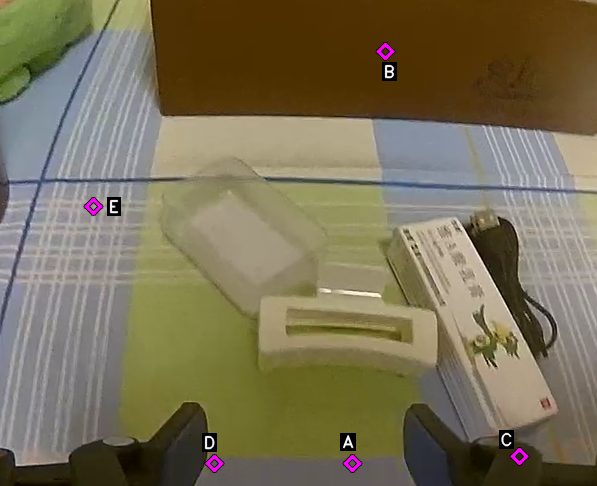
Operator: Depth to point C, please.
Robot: 0.092m
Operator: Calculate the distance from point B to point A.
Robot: 0.246m
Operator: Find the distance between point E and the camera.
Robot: 0.335m
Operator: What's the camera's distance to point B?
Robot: 0.352m
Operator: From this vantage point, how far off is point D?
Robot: 0.248m
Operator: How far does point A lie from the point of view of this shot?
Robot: 0.254m
